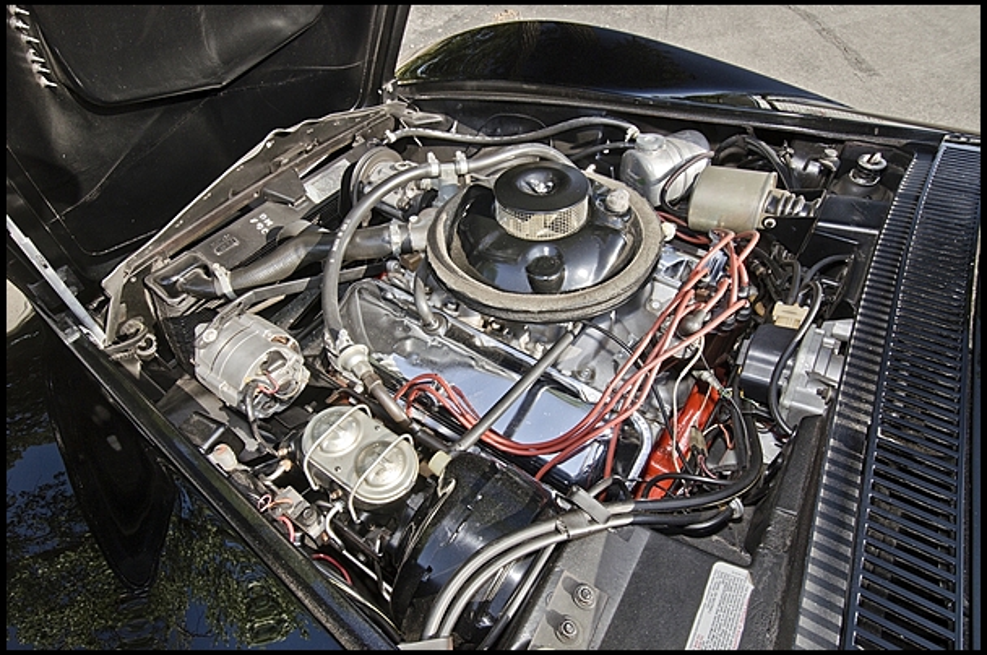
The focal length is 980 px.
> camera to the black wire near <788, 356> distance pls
roughly 5.1 feet
